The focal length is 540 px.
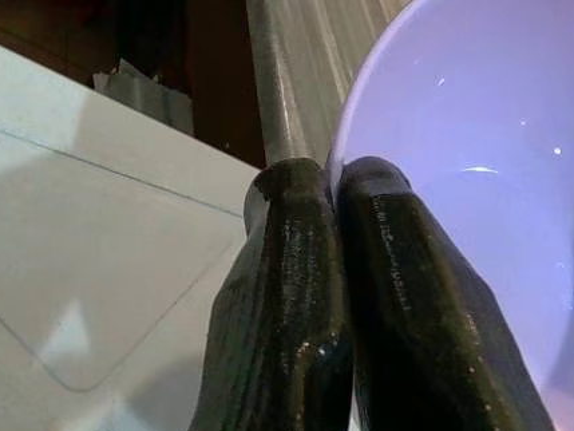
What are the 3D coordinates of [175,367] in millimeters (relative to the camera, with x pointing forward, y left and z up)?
(173, 35, -47)

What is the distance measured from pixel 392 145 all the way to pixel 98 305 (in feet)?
0.304

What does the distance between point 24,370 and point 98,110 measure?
0.083 meters

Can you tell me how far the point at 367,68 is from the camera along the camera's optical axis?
9.3 centimetres

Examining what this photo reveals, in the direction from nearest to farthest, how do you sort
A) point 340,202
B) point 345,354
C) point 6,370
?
point 345,354 < point 340,202 < point 6,370

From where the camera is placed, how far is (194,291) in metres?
0.190

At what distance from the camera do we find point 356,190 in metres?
0.079

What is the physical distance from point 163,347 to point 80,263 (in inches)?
1.51

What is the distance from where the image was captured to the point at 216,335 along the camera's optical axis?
0.220 feet

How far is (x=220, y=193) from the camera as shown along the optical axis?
0.719ft

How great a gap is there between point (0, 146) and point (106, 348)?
0.203ft

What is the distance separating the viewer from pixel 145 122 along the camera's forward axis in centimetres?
19.2

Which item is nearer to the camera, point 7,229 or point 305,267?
point 305,267

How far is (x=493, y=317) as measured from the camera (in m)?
0.065

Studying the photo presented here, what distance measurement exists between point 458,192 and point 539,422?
0.312ft

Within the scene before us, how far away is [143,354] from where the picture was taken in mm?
163

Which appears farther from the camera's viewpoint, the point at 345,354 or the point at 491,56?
the point at 491,56

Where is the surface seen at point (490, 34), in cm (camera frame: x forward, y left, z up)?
(12.3, -4.7, 4.2)

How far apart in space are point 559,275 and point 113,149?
0.141 meters

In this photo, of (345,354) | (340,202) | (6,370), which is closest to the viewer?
(345,354)

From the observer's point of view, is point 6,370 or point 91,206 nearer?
point 6,370

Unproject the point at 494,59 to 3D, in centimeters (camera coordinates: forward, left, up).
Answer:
(13.0, -5.1, 3.8)

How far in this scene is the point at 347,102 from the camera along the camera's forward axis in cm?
9.4
